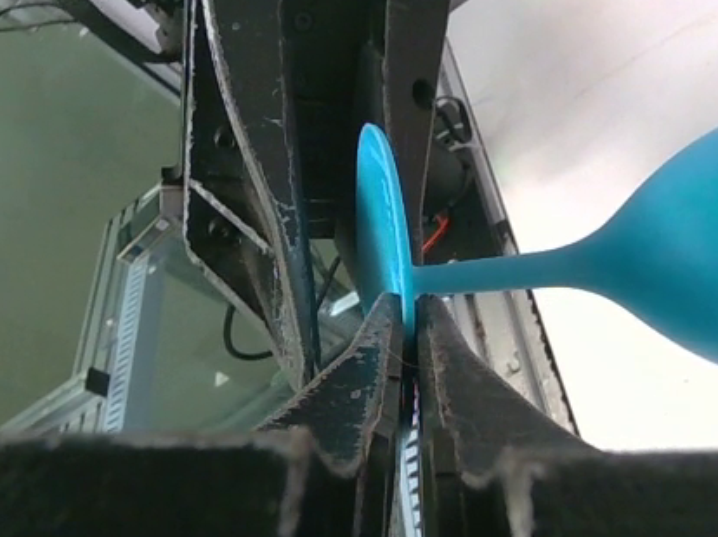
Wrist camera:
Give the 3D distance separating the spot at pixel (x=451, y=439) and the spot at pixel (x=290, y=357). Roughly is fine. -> My estimate is 10 centimeters.
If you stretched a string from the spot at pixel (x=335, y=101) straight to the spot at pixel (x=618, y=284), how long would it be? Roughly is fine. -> About 10 centimeters.
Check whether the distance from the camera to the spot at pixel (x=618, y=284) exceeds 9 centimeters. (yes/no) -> Yes
